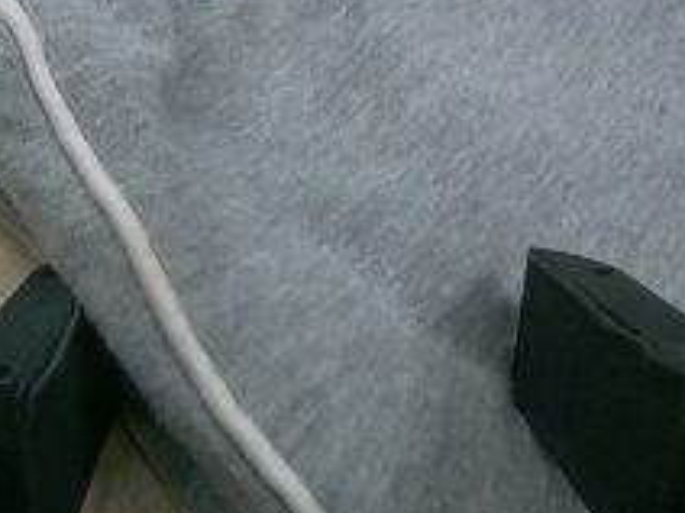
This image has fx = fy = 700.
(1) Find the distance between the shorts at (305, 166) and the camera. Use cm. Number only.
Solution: 10.3
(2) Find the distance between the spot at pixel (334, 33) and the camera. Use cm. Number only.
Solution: 12.5
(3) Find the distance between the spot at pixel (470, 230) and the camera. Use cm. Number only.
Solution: 10.5
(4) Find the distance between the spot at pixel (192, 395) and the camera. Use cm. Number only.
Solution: 7.9
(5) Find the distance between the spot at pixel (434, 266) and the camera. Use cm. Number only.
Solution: 10.1
